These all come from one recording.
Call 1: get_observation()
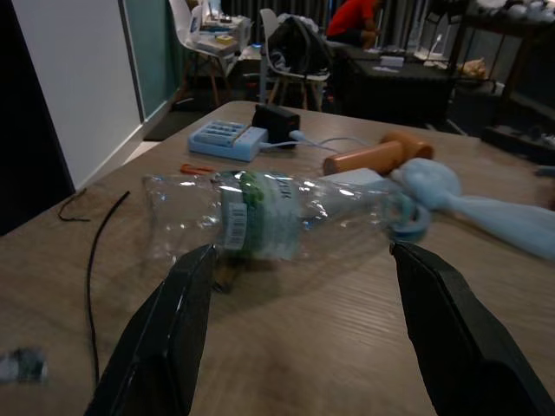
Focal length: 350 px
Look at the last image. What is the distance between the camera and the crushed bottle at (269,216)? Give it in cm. 21.8 cm
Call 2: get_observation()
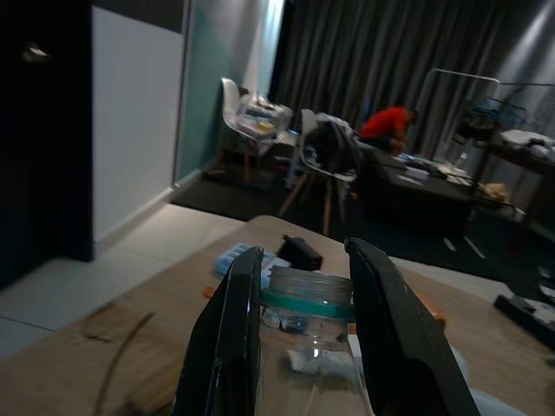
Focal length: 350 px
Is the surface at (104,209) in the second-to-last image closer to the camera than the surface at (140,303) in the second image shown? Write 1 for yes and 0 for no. 1
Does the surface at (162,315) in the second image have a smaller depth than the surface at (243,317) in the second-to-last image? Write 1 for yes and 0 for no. 0
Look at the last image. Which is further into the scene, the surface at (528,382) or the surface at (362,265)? The surface at (528,382)
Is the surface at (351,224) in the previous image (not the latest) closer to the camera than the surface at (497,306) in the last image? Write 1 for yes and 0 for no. 1
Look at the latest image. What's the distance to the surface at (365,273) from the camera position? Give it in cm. 9.0 cm
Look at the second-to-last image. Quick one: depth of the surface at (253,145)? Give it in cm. 40.6 cm
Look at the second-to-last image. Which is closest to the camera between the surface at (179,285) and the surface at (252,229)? The surface at (179,285)
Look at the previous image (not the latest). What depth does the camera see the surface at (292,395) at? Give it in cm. 17.2 cm
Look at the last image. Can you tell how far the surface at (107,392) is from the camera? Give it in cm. 26.4 cm
